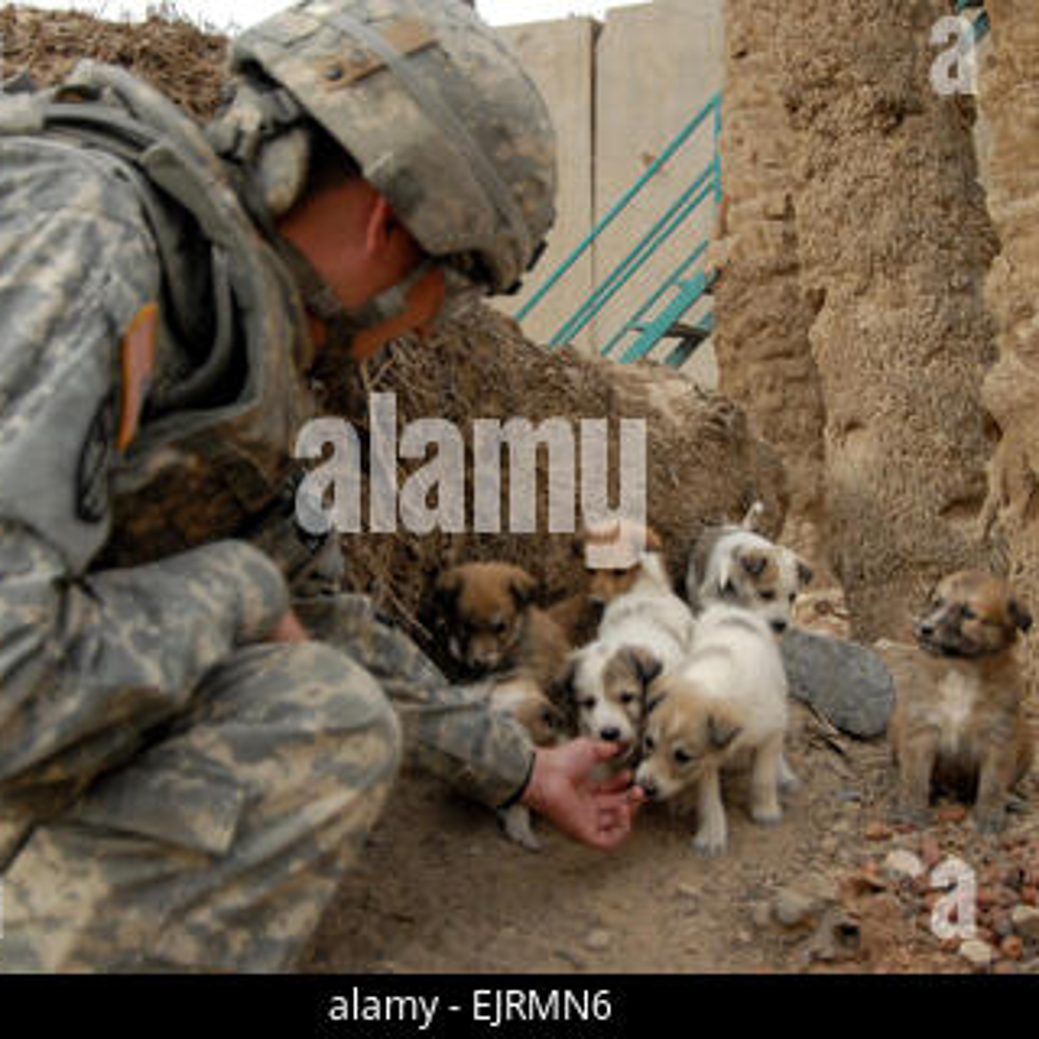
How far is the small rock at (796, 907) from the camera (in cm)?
302.3
